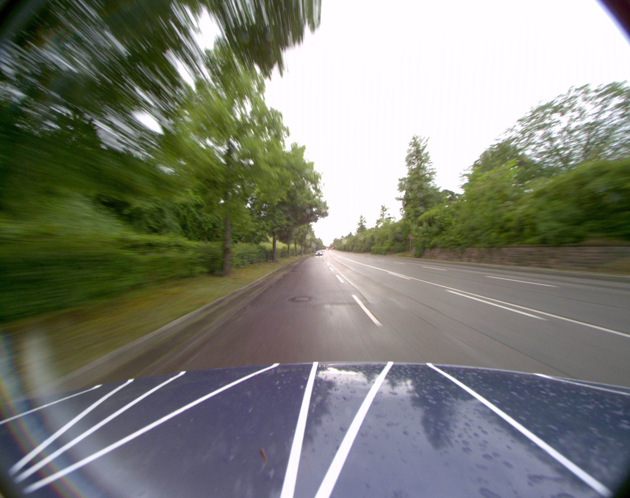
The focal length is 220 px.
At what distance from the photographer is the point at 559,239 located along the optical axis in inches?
438

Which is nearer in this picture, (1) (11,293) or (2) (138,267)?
(1) (11,293)

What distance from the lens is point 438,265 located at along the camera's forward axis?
1791 cm

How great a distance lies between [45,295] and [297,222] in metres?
15.7

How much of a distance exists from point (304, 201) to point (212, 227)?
7.64 m

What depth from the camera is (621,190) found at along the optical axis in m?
9.24

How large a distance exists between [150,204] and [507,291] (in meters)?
10.5

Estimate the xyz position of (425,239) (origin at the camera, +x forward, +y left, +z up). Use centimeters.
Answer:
(2303, -1134, 120)

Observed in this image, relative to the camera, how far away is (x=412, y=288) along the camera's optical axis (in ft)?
30.1

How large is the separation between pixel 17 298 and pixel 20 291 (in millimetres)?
112

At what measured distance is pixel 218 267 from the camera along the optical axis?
31.8 ft

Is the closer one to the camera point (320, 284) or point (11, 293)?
point (11, 293)

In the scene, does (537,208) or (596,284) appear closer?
(596,284)

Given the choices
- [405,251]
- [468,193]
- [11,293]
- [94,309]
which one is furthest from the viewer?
[405,251]

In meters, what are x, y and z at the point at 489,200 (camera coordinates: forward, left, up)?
(15.11, -11.87, 3.50)

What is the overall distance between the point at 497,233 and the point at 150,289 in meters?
18.8

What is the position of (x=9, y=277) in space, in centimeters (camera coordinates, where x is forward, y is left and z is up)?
(308, 427, -37)

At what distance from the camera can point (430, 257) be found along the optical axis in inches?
897

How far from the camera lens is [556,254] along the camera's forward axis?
1108 centimetres

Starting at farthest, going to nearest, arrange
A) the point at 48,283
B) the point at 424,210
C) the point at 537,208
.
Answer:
the point at 424,210 → the point at 537,208 → the point at 48,283

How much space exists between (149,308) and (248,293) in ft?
10.7

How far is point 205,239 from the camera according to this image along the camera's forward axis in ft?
58.8

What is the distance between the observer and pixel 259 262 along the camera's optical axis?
17.5 metres
